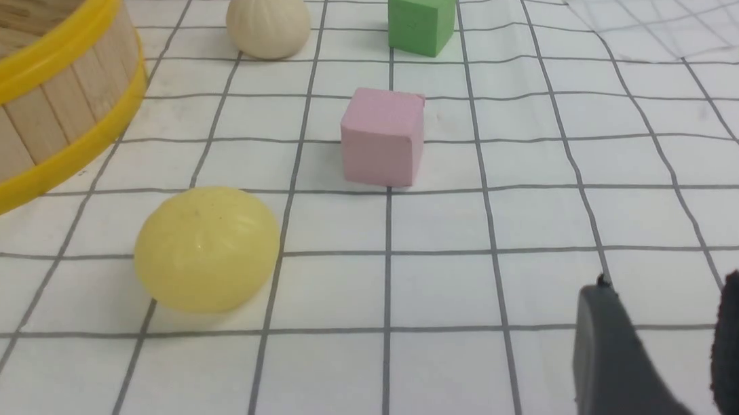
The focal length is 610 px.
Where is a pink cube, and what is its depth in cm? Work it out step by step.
Position in the image: (383, 119)
Edges: (375, 184), (387, 90)
Span in the image = √((387 - 375)² + (184 - 90)²) = 95 px
Physical span ≈ 4.7 cm
Depth = focal length × physical span / span in the image = 610 × 4.7 / 95 = 30.2 cm
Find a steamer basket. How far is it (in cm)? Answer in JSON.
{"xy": [60, 56], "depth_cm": 28.6}
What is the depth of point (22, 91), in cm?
27.3
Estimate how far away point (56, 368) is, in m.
0.233
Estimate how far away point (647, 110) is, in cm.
35.9
